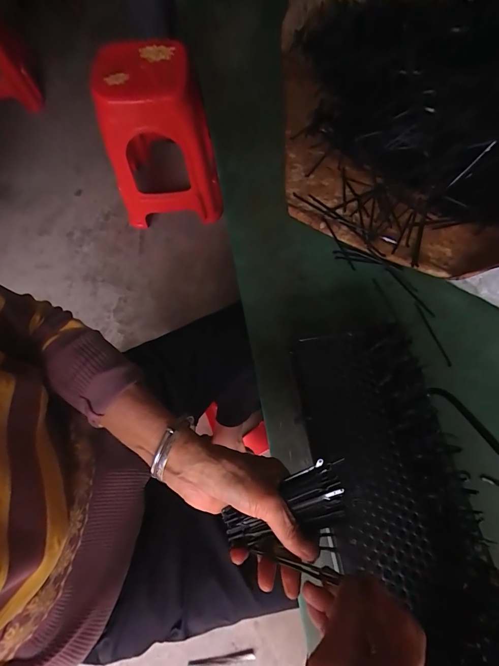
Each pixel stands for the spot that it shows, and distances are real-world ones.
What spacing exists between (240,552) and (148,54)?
1333 millimetres

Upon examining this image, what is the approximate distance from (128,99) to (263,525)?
3.803 ft

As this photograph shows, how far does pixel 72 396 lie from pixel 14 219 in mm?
1473

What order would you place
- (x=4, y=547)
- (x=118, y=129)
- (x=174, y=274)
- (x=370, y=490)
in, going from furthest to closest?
(x=174, y=274) > (x=118, y=129) > (x=370, y=490) > (x=4, y=547)

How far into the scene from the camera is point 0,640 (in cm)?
28.0

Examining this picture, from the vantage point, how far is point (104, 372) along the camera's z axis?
1.018 ft

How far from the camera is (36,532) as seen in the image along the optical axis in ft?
0.808

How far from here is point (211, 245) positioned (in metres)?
1.235

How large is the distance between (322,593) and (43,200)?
1.710 metres

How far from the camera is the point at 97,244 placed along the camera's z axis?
1.303 metres

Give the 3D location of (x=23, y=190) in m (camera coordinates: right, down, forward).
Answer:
(-1.017, -0.640, 1.414)

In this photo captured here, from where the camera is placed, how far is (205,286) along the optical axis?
3.948ft

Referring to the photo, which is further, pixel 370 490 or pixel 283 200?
pixel 283 200

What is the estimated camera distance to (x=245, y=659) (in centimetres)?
80.7

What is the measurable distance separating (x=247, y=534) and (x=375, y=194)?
585mm

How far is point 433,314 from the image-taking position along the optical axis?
0.501 metres

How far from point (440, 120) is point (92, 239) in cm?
125.2

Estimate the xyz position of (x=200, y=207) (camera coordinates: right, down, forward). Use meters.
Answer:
(-0.194, -0.497, 1.244)

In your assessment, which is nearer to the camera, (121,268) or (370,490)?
(370,490)

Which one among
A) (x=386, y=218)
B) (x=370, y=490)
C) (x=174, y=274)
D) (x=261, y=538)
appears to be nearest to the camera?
(x=261, y=538)

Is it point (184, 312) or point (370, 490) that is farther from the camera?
point (184, 312)

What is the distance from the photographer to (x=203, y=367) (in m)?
0.675

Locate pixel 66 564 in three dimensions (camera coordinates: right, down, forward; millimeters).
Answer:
(-178, 225, 306)
